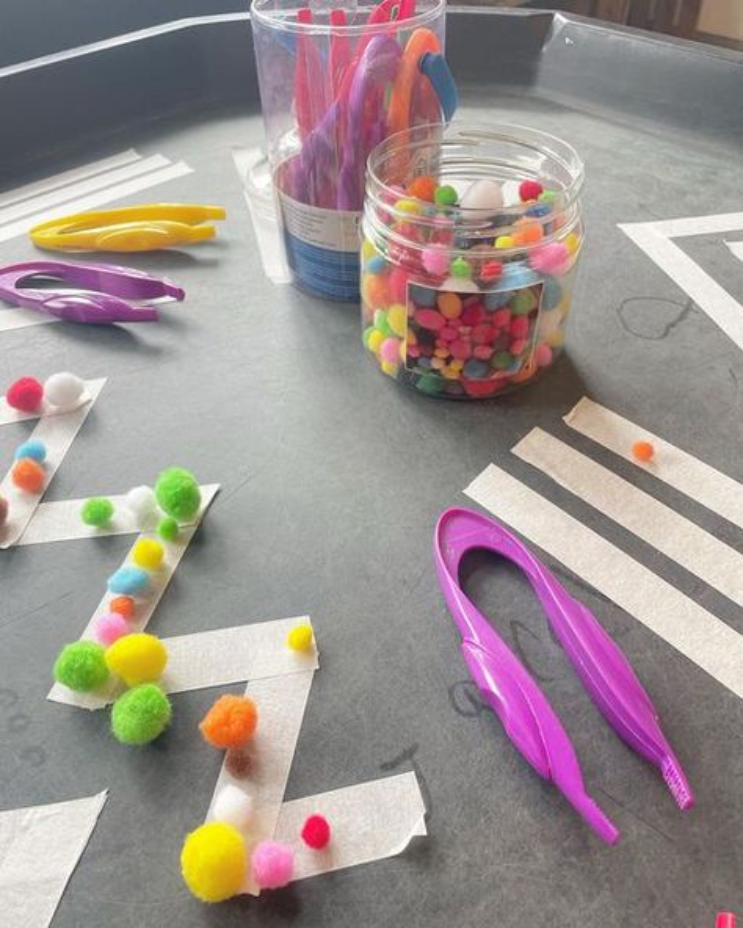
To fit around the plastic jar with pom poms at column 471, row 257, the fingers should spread 10 cm.
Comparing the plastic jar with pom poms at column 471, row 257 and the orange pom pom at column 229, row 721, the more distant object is the plastic jar with pom poms.
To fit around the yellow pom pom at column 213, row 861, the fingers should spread 2 cm.
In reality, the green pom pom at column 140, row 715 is 2 cm wide.
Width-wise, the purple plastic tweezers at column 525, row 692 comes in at 5 cm.
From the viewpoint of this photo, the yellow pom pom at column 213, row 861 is 33 cm away.
